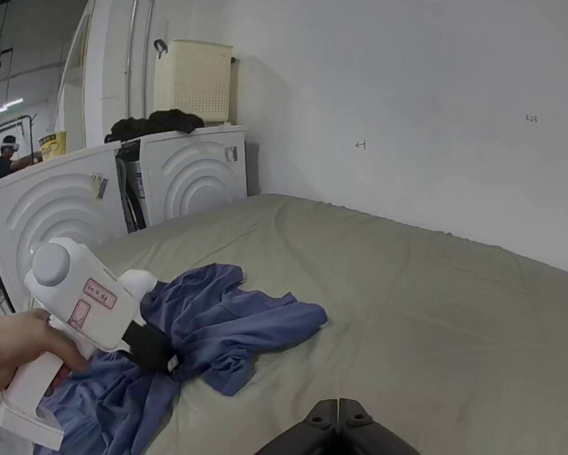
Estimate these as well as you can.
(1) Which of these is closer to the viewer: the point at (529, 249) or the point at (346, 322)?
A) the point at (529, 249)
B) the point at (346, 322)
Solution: B
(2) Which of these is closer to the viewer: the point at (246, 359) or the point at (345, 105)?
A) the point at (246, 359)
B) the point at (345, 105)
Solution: A
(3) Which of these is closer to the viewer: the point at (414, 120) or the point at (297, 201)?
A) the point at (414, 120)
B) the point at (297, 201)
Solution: A
